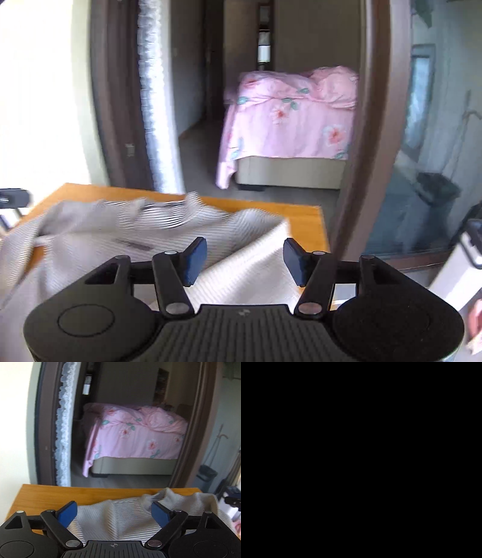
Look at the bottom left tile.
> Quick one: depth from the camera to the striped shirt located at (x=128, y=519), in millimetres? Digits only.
267
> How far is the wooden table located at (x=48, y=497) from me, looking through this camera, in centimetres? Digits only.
28.8
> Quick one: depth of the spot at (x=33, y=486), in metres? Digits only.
0.307
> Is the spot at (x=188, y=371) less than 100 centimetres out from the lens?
No.
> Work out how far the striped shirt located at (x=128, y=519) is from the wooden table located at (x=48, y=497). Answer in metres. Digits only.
0.192
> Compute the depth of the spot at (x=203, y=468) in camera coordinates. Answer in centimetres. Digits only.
121.6
